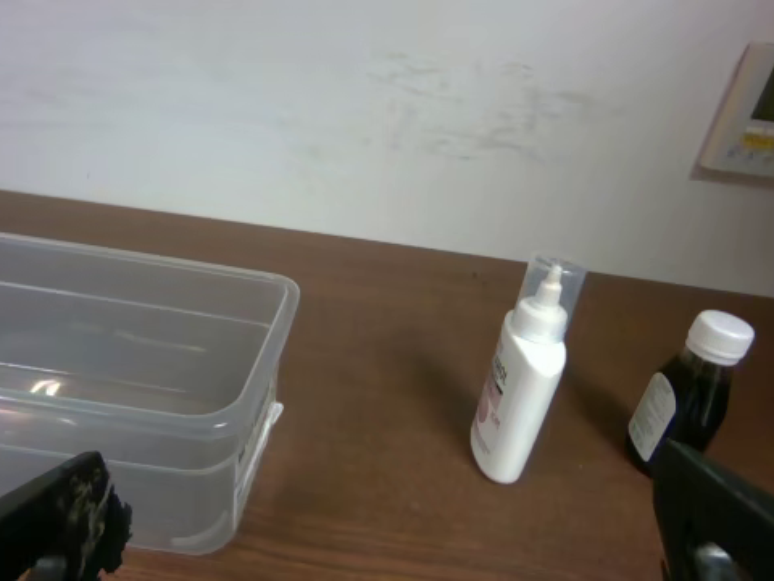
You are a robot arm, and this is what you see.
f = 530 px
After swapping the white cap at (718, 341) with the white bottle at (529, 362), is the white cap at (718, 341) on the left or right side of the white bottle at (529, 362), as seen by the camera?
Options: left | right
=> left
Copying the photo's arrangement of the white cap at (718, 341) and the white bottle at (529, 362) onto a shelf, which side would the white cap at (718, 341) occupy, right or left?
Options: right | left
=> right
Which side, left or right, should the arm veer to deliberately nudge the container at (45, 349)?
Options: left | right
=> left
